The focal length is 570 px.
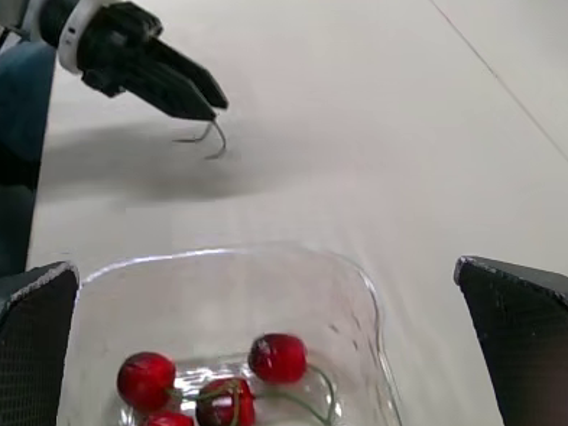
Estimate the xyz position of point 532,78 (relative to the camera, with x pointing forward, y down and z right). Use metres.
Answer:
(0.496, -0.111, 0.204)

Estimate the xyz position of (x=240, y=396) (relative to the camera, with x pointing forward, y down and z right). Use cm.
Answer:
(27.6, 9.1, -2.2)

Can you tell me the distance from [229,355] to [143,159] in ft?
0.617

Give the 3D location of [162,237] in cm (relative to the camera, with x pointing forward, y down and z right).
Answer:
(37.9, 1.6, -8.3)

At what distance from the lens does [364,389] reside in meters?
0.300

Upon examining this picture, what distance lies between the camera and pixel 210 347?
1.047 feet

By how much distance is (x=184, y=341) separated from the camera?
0.322 meters

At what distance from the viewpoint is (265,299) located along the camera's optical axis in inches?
13.51

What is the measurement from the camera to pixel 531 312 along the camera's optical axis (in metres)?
0.084

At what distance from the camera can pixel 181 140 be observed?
1.471ft

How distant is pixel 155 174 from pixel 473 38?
1.061 ft

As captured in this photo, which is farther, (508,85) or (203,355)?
(508,85)

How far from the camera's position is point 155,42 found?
15.34 inches

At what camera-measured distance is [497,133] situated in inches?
17.58

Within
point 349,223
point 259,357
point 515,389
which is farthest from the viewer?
point 349,223

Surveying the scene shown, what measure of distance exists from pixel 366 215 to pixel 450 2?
1.044ft

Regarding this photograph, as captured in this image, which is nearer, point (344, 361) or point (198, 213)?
point (344, 361)

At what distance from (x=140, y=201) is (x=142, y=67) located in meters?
0.094

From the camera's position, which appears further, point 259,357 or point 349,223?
point 349,223

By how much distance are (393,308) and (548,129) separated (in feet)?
0.693

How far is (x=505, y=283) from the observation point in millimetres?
91

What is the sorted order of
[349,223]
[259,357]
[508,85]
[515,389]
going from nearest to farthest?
[515,389]
[259,357]
[349,223]
[508,85]
